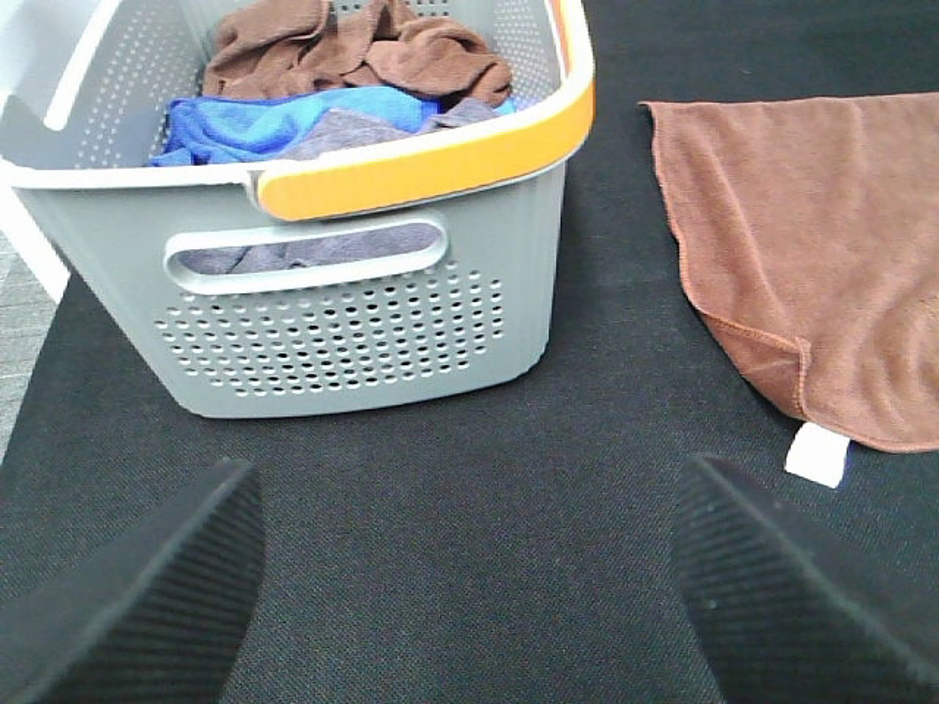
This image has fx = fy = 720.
- fingers to the basket seen at <442, 319> forward along the gripper's axis: 24.5cm
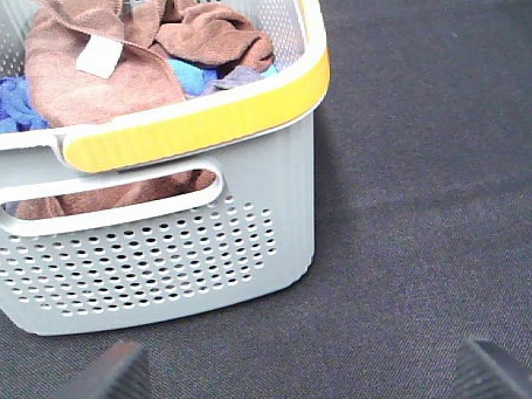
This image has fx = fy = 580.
- fingers to the basket seen at <222, 245> forward along the gripper's axis: 24.4cm
